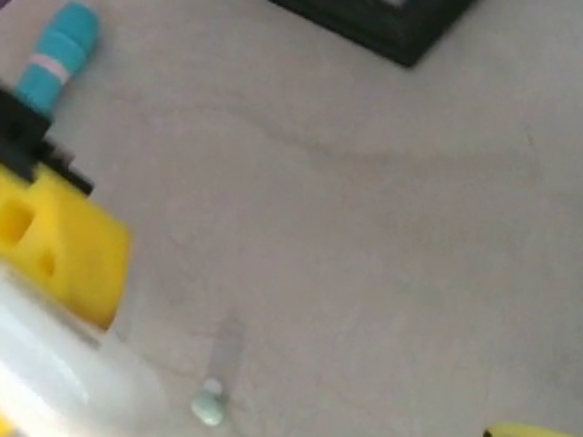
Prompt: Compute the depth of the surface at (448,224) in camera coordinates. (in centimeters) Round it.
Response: 45 centimeters

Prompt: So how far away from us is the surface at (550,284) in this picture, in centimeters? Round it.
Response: 42 centimeters

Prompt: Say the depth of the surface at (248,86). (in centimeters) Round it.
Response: 56 centimeters

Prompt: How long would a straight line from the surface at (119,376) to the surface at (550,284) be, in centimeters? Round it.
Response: 33 centimeters

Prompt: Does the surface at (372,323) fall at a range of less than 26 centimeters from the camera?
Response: no

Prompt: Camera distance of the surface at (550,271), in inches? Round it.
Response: 17 inches

